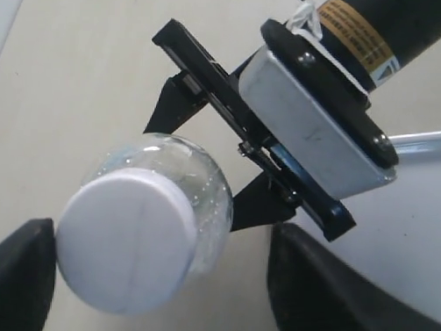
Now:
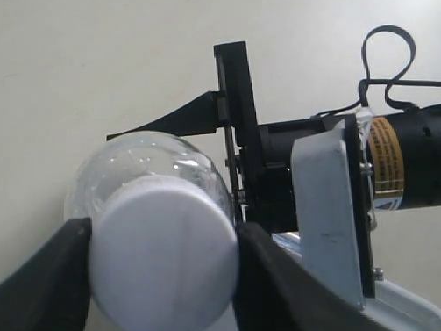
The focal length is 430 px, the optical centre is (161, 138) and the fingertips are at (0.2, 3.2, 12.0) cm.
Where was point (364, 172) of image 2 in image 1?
[306, 64]
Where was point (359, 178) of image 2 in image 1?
[304, 72]
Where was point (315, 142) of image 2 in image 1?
[251, 66]
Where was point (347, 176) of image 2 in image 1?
[290, 76]
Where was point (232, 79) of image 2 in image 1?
[184, 55]
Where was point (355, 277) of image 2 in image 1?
[358, 158]
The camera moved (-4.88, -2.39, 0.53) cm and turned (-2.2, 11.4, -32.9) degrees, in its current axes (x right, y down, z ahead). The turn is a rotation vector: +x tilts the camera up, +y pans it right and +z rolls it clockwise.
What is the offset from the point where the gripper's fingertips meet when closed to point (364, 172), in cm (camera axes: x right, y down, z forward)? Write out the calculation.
In image 1: (306, 64)
Lens distortion: small
With the camera's turn undone = (306, 64) rotated by (2.2, -11.4, 32.9) degrees = (240, 115)
Disparity in x = 240 - 364 = -124 px
Pixels from centre = 240 - 161 = 79 px
Depth = (focal length * move right - pixels from centre * move ahead) / disparity = (430 * (-4.88) - 79 * 0.53) / (-124) = (-2098.4 - 41.87) / (-124) = -2140.27 / (-124) = 17.3 cm
Right of the camera = (x - centre x) * depth / focal length = (364 - 161) * 17.3 / 430 = 8.2 cm
Down from the camera = (y - centre y) * depth / focal length = (172 - 138) * 17.3 / 430 = 1.4 cm
From the fingertips = (right, down, depth) - fingertips = (8.2, 1.4, 17.3) - (0.2, 3.2, 12.0) = (8.0, -1.8, 5.3) cm
Between the fingers? no
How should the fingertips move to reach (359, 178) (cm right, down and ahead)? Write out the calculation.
In image 1: (304, 72)
Lens distortion: small
With the camera's turn undone = (304, 72) rotated by (2.2, -11.4, 32.9) degrees = (235, 121)
Disparity in x = 235 - 359 = -124 px
Pixels from centre = 235 - 161 = 74 px
Depth = (focal length * move right - pixels from centre * move ahead) / disparity = (430 * (-4.88) - 74 * 0.53) / (-124) = (-2098.4 - 39.22) / (-124) = -2137.62 / (-124) = 17.2 cm
Right of the camera: about 7.8 cm
Down from the camera: about 1.6 cm
From the fingertips = (right, down, depth) - fingertips = (7.8, 1.6, 17.2) - (0.2, 3.2, 12.0) = (7.6, -1.6, 5.2) cm
Between the fingers? no
